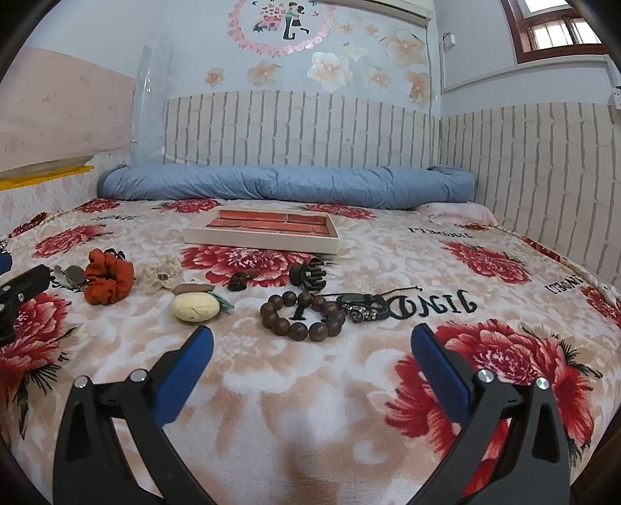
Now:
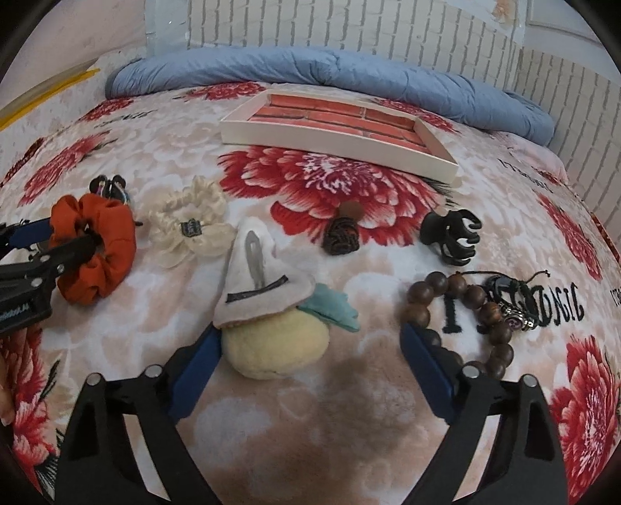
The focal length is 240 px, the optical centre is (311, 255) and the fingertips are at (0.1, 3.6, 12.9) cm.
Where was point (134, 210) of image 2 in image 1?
[133, 267]
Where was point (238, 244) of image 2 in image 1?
[184, 283]
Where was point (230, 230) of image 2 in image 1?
[183, 280]
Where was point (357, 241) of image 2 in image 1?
[244, 282]
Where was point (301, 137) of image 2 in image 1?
[233, 239]
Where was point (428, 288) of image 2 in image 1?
[279, 298]
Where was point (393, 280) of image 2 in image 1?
[264, 300]
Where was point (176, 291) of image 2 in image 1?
[152, 302]
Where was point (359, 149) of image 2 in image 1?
[266, 241]
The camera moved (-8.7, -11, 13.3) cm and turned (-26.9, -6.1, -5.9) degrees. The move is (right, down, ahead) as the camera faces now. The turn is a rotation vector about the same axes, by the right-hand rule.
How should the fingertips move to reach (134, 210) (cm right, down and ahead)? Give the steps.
Match in image 1: (133, 267)
Lens distortion: too large to triangulate
Depth by eye ≈ 18.9 cm
Right of the camera ≈ -17.7 cm
Down from the camera ≈ -4.4 cm
From the fingertips = (right, down, depth) - fingertips = (-17.7, -4.4, 18.9) - (0.1, 3.6, 12.9) = (-17.8, -8.0, 6.0) cm
Between the fingers? no
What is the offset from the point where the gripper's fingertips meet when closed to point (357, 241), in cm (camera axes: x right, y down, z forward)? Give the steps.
Match in image 1: (244, 282)
Lens distortion: small
Corrected for the turn = (244, 282) rotated by (26.9, 6.1, 5.9) degrees = (271, 160)
Disparity in x = 271 - 357 = -86 px
Pixels from centre = 271 - 311 = -40 px
Depth = (focal length · move right - pixels from centre · move ahead) / disparity = (240 · (-8.7) - (-40) · 13.3) / (-86) = (-2088 - (-532)) / (-86) = -1556 / (-86) = 18.1 cm
Right of the camera = (x - centre x) · depth / focal length = (357 - 311) · 18.1 / 240 = 3.5 cm
Down from the camera = (y - centre y) · depth / focal length = (241 - 255) · 18.1 / 240 = -1.1 cm
From the fingertips = (right, down, depth) - fingertips = (3.5, -1.1, 18.1) - (0.1, 3.6, 12.9) = (3.4, -4.7, 5.2) cm
Between the fingers? no
